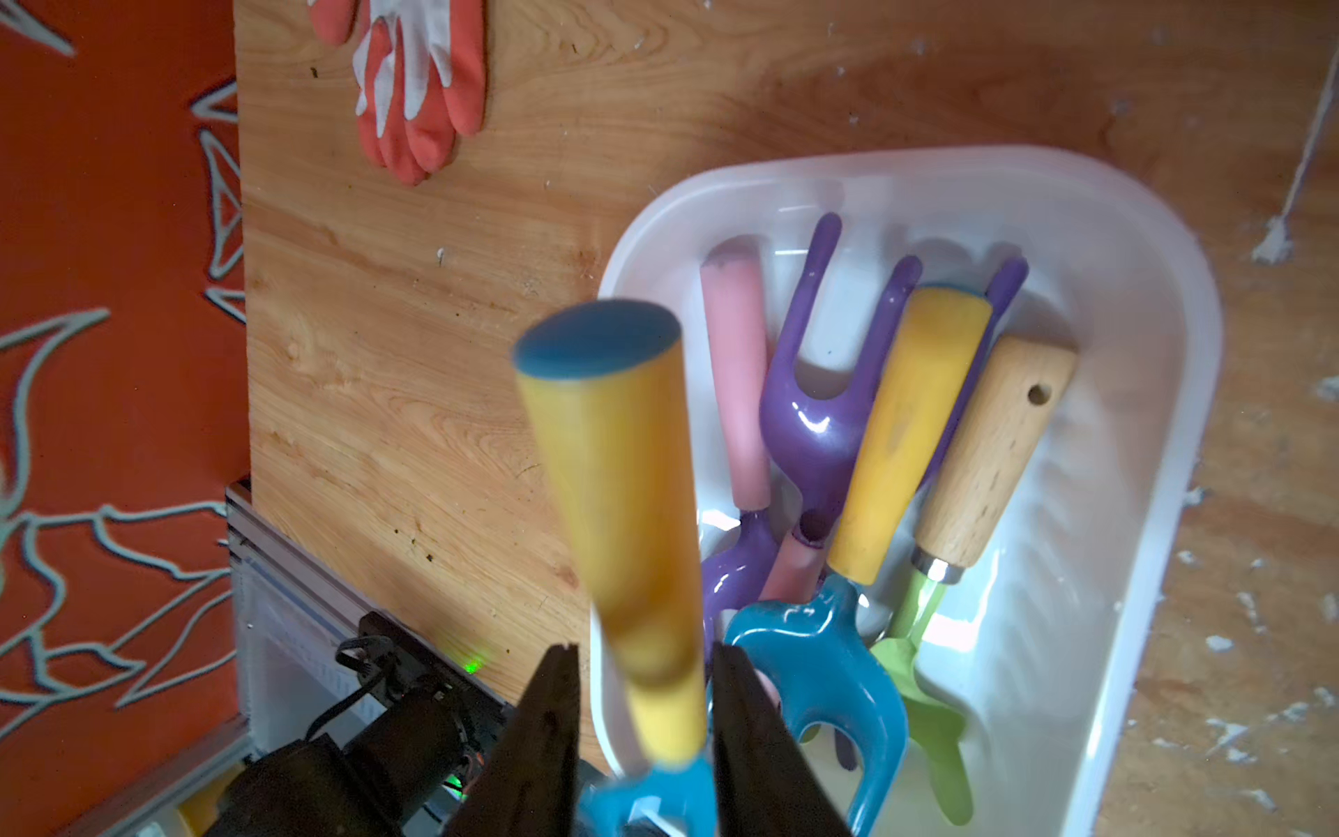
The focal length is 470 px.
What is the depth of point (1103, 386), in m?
0.144
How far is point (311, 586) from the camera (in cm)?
42.4
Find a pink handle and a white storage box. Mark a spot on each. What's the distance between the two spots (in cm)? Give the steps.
Pink handle: pixel (732, 271), depth ≈ 18.8 cm
White storage box: pixel (1034, 637), depth ≈ 17.7 cm
Offset across the image ≈ 17.3 cm
Depth offset = 18.8 - 17.7 = 1.1 cm
Straight-line distance = √(offset across the image² + depth offset²) = √(17.3² + 1.1²) = 17.3 cm
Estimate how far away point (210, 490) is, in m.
0.450
